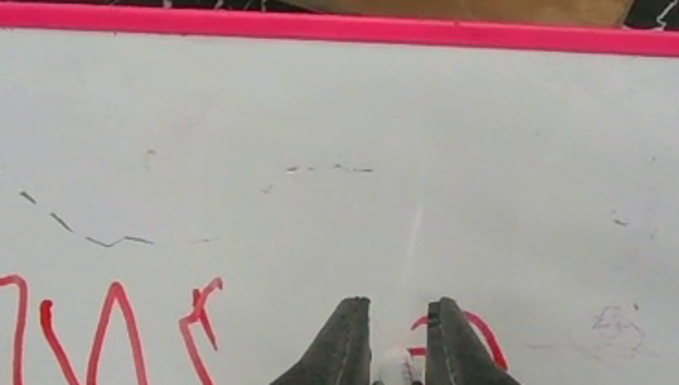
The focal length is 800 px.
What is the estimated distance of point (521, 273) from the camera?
7.16 inches

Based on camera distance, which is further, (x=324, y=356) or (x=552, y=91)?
(x=552, y=91)

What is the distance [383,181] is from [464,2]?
8.96 inches

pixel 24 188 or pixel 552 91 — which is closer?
pixel 552 91

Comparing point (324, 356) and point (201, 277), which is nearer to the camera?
point (324, 356)

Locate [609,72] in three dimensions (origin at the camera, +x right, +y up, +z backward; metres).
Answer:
(0.060, 0.026, -0.172)

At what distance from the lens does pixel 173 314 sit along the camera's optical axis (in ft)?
0.643

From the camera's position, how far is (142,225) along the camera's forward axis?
194 mm

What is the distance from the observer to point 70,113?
7.55 inches

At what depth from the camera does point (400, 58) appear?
0.588 ft

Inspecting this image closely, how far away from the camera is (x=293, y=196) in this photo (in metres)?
0.188

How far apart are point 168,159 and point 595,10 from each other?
25.1cm

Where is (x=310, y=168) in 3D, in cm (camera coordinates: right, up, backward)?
(-0.6, 0.5, -18.6)

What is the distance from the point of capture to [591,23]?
36.7 cm

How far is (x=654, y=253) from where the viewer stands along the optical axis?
0.176 meters

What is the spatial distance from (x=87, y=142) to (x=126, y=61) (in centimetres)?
2.1

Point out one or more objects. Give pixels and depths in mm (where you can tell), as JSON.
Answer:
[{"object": "whiteboard", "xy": [657, 188], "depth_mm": 173}, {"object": "fresh red stroke", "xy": [495, 341]}]

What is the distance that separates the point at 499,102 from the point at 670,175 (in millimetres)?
42
